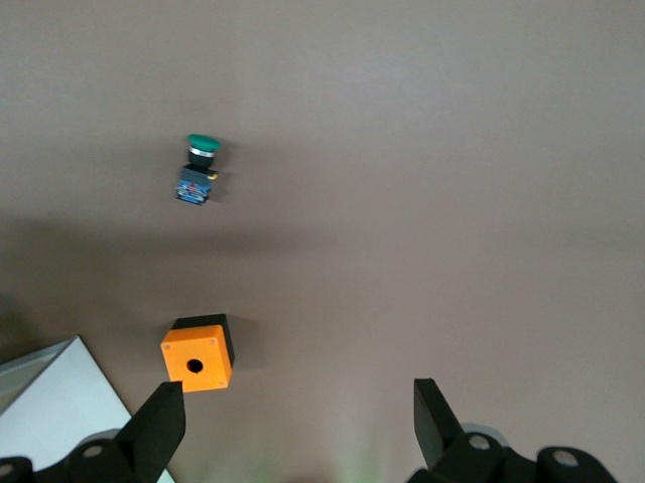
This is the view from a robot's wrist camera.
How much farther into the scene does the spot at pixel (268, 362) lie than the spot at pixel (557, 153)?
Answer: by 0.085 meters
